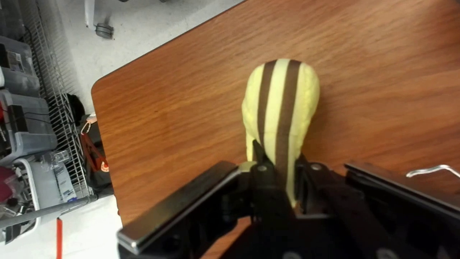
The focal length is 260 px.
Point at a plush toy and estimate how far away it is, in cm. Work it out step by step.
Position in the image: (280, 101)
Opposite edges: (243, 122), (305, 135)
Span in pixels = √((305 - 243)² + (135 - 122)²) = 63 px
Actual span ≈ 4.0 cm
Distance = focal length · actual span / span in pixels = 260 · 4.0 / 63 = 16.5 cm
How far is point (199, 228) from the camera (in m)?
0.093
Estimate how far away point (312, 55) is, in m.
0.190
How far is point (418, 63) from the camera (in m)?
0.167
